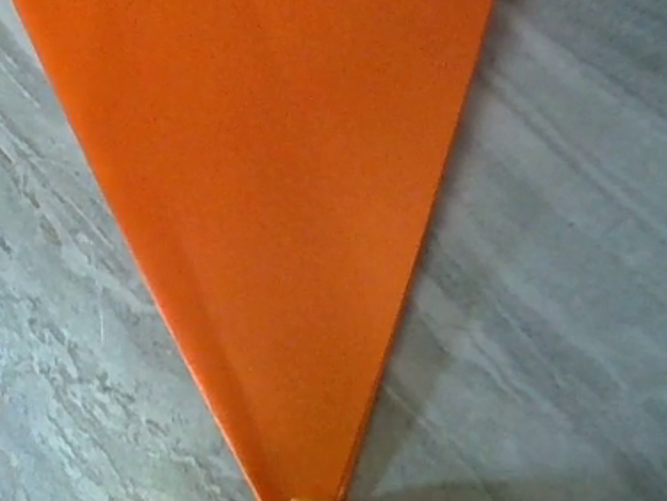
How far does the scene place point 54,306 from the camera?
0.343 ft

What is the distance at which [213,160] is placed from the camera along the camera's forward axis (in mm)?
87

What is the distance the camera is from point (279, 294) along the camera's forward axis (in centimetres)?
8.7

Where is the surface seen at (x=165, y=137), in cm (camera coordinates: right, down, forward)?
(-2.2, -1.5, 9.0)

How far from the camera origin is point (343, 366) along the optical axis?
0.086 meters

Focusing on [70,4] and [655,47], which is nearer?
[655,47]

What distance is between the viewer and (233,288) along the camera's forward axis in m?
0.089

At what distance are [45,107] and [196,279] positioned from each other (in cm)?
3.5

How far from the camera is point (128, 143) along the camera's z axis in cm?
9.2

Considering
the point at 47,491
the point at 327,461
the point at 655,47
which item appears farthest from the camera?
the point at 47,491

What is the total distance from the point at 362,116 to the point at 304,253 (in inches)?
0.70

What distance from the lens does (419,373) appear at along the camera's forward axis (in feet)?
0.273

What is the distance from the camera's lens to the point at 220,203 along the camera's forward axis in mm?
88

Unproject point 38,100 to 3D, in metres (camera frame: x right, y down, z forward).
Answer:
(-0.044, -0.022, 0.098)
